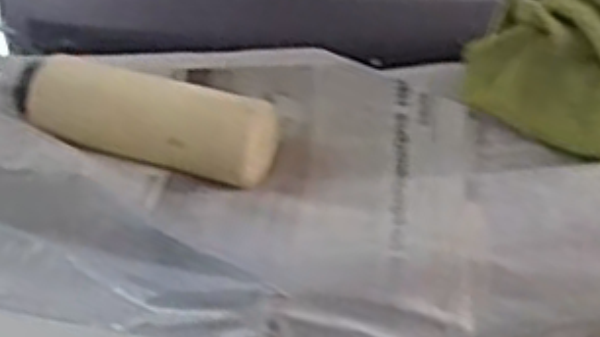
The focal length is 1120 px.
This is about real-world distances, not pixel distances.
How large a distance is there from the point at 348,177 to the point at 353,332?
12.2 centimetres

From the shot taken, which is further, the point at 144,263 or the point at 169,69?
the point at 169,69

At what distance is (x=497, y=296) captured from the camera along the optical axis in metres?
0.599

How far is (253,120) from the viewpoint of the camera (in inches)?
26.03

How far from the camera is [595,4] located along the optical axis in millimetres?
660

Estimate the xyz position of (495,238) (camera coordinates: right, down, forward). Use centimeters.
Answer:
(10.2, 3.7, 60.5)

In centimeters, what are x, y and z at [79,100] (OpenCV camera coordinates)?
(-13.7, -4.2, 68.7)

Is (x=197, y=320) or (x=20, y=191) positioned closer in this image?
(x=197, y=320)

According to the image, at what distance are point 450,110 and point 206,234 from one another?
173 millimetres

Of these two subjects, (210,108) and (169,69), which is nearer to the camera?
(210,108)

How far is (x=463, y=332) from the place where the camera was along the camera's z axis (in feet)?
1.963

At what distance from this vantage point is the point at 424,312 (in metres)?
0.594

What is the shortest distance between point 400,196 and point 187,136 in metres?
0.130

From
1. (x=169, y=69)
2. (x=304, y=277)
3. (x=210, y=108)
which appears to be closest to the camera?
(x=304, y=277)

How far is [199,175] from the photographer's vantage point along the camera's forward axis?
665 millimetres

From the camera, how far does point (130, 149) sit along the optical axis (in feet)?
2.220

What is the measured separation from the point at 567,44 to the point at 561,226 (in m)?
0.113

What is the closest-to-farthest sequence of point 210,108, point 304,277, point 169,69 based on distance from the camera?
point 304,277, point 210,108, point 169,69

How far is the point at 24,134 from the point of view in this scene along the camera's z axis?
2.257 feet

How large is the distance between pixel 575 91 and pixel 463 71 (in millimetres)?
67

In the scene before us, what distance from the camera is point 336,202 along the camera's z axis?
0.649 metres

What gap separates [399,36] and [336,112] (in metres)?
0.499

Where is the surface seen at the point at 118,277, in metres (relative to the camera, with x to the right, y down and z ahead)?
(-0.104, 0.063, 0.638)
